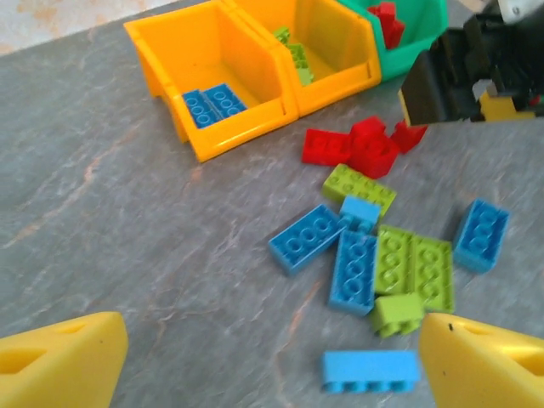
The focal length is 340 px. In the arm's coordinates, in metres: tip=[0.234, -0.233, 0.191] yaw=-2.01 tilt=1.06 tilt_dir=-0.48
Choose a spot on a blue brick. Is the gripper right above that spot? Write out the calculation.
Blue brick: pixel (370, 371)
Where the gripper would land: (261, 395)
Error right in the image ≈ 0.072 m
Error up in the image ≈ 0.011 m
Image right, in the arm's axes = (cos(yaw), sin(yaw)) = (cos(-2.01), sin(-2.01)) = (-0.425, -0.905)
Image up, in the arm's axes = (-sin(yaw), cos(yaw)) = (0.905, -0.425)
Move = error right × image right + error up × image up = 0.072 × (-0.425, -0.905) + 0.011 × (0.905, -0.425) = (-0.021, -0.070) m
New position = tip + move = (0.234, -0.233) + (-0.021, -0.070) = (0.213, -0.303) m
Distance to move = √((-0.021)² + (-0.070)²) = 0.073 m
Lined up (within 0.02 m)? 0.073 ≥ 0.02, so no
